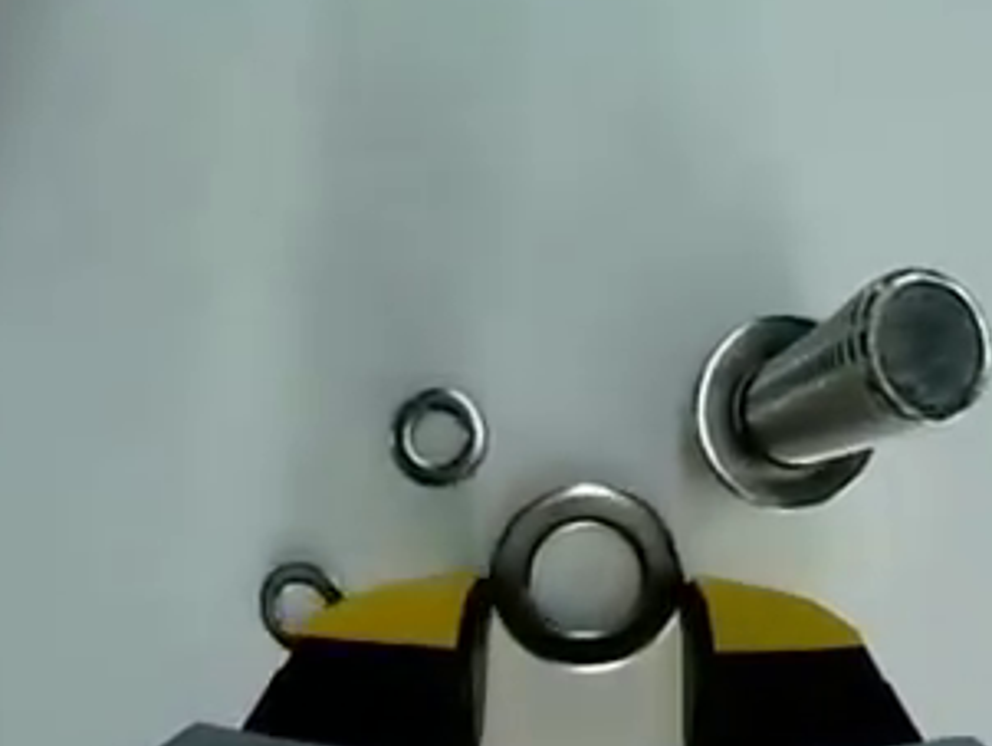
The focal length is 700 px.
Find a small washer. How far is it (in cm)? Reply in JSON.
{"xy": [435, 402], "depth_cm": 13.2}
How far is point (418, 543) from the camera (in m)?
0.124
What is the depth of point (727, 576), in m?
0.121
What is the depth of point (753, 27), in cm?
16.1
